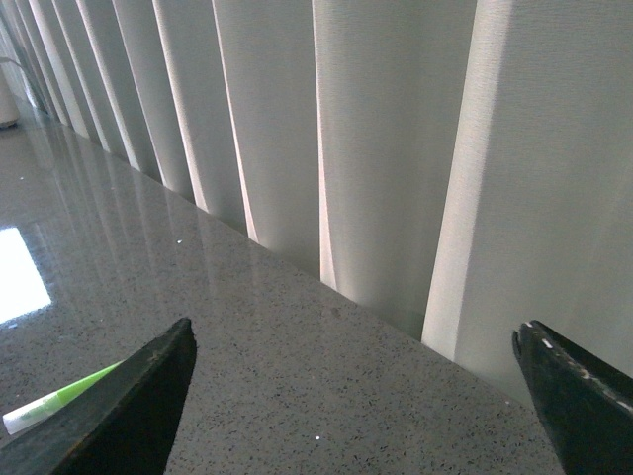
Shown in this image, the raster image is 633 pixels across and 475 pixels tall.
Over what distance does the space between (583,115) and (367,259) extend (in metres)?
0.228

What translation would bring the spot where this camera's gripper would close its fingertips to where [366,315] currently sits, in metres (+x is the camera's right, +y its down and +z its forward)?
(0.045, 0.056, 0.324)

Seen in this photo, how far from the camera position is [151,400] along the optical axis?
0.079 metres

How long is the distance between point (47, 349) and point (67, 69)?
0.881m

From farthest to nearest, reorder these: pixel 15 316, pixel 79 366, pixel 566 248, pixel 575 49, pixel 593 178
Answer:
1. pixel 15 316
2. pixel 79 366
3. pixel 566 248
4. pixel 593 178
5. pixel 575 49

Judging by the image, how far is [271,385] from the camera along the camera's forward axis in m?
0.341

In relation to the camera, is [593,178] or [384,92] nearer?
[593,178]

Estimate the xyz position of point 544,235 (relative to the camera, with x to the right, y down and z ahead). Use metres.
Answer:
(0.159, -0.005, 0.274)

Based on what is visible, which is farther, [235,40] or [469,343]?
[235,40]

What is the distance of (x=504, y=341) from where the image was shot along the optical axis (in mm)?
329

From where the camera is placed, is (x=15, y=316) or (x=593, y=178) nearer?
(x=593, y=178)

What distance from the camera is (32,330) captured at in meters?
0.406

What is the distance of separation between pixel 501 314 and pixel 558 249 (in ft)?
0.219

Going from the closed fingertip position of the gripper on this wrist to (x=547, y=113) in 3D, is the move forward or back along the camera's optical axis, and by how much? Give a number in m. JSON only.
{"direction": "forward", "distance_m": 0.128}

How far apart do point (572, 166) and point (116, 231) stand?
0.586m

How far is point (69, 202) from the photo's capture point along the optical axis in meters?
0.715

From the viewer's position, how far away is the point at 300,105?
0.409m

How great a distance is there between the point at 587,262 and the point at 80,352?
44.4cm

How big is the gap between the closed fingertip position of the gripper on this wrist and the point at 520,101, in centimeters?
19.6

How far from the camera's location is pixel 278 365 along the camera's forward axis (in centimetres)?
36.0

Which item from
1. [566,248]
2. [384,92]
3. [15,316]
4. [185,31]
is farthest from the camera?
[185,31]

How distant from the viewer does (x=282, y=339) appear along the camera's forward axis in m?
0.389

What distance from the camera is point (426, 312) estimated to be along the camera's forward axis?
373 millimetres

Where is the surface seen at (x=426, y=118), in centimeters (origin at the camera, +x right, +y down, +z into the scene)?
(9.2, -10.3, 32.7)

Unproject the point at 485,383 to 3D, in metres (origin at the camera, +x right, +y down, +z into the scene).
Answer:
(0.149, 0.125, 0.346)

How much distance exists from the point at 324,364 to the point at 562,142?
257mm

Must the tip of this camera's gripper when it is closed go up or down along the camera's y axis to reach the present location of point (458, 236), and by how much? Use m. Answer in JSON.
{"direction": "up", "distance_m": 0.027}
